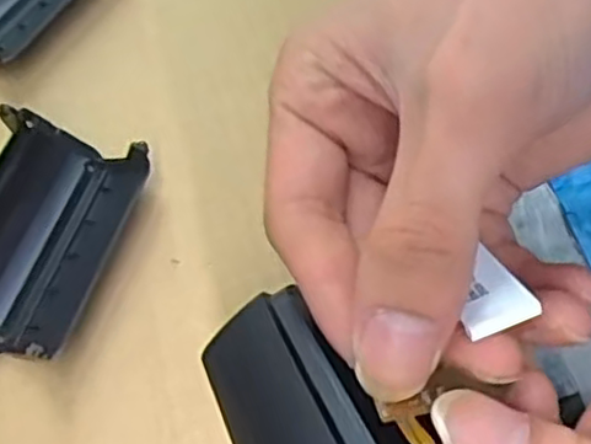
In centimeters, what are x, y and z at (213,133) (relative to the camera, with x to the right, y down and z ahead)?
(-2.8, -3.0, 27.2)

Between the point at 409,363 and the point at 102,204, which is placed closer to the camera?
the point at 409,363

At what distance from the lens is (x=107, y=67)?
28.4cm

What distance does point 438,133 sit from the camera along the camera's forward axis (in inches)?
6.02

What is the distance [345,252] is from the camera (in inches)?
7.08

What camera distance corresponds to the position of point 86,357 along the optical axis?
0.789 ft

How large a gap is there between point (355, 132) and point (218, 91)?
0.326ft

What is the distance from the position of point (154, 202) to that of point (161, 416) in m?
0.069

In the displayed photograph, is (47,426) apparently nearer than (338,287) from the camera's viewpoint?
No

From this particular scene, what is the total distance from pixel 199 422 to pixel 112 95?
117 millimetres

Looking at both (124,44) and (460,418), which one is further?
(124,44)

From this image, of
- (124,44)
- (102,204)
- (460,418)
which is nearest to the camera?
(460,418)

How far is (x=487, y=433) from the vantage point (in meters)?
0.148

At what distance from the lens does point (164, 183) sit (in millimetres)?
265

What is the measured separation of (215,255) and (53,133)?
66mm

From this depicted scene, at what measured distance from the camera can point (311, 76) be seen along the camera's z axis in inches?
7.46

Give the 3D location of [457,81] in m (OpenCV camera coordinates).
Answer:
(0.031, -0.027, 0.152)

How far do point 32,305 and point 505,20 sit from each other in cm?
16.3

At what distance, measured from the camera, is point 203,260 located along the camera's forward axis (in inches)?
9.88

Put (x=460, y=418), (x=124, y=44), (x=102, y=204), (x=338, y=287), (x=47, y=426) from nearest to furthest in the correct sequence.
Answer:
(x=460, y=418) → (x=338, y=287) → (x=47, y=426) → (x=102, y=204) → (x=124, y=44)

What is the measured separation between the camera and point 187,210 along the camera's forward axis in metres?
0.259

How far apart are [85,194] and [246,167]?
0.052m

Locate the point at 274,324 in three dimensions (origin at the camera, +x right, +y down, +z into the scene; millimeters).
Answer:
(-5, 24, 193)
